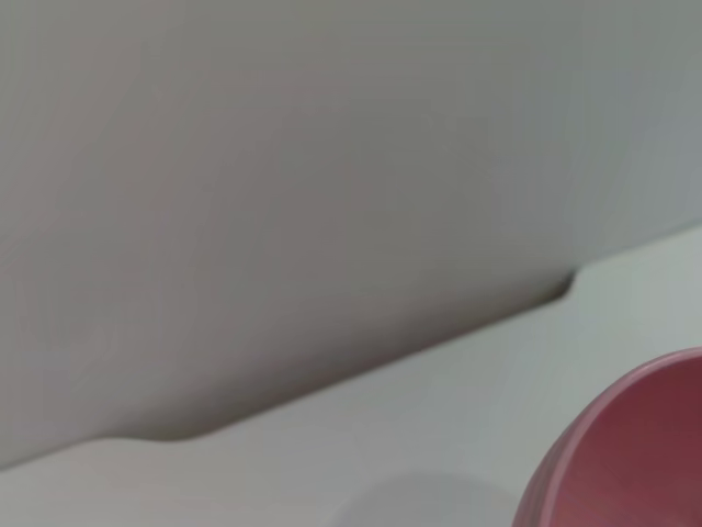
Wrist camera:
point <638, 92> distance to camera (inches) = 18
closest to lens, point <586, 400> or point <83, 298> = point <83, 298>
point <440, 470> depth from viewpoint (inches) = 15
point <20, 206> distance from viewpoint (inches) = 11
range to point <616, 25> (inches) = 16
